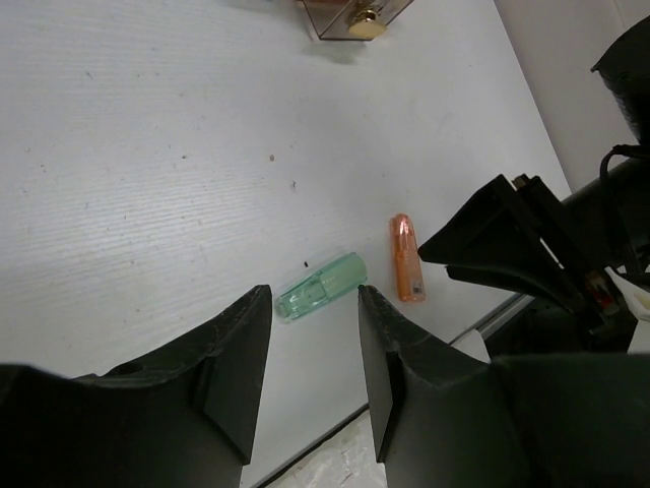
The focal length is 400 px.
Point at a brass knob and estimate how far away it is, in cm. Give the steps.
Pixel: (367, 25)
Edges: (352, 34), (378, 18)
Apparent span = sqrt((378 - 352)^2 + (34 - 18)^2) = 31 px
Actual span ≈ 2.8 cm
Distance = focal length * actual span / apparent span = 400 * 2.8 / 31 = 36.1 cm
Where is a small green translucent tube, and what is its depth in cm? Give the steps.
Pixel: (335, 280)
Edges: (313, 273), (329, 302)
Apparent span = sqrt((329 - 313)^2 + (302 - 273)^2) = 33 px
Actual span ≈ 2.5 cm
Distance = focal length * actual span / apparent span = 400 * 2.5 / 33 = 30.3 cm
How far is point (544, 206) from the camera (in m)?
0.256
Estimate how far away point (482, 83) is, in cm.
57.6
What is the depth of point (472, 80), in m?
0.558
